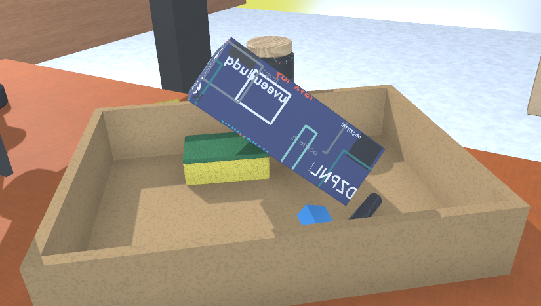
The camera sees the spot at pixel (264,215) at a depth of 49.4 cm.
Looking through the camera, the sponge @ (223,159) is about 53.8 cm away.
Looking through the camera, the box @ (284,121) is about 37.1 cm away.
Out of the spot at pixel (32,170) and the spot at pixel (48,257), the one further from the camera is the spot at pixel (32,170).
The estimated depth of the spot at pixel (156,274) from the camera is 34.8 cm.
